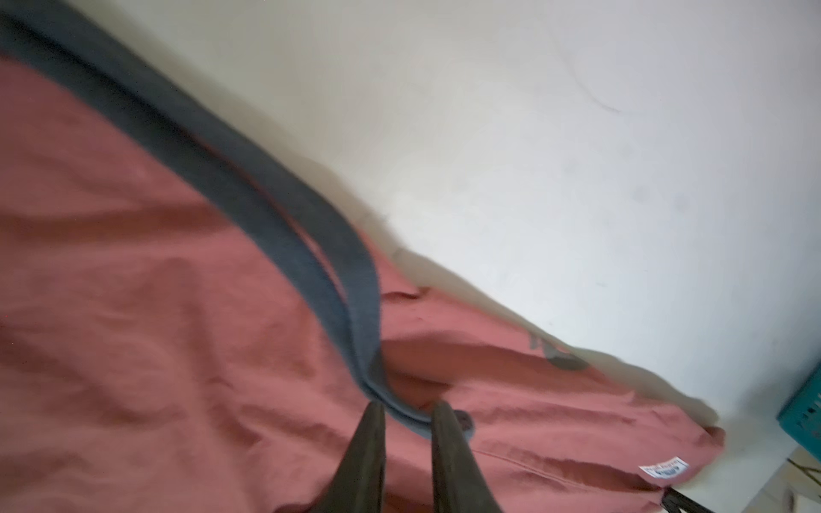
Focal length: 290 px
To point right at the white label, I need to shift 0.287 m right and 0.258 m down.
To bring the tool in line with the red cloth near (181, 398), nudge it left.
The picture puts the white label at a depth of 0.319 m.
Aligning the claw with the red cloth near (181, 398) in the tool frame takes 0.114 m left and 0.036 m down.
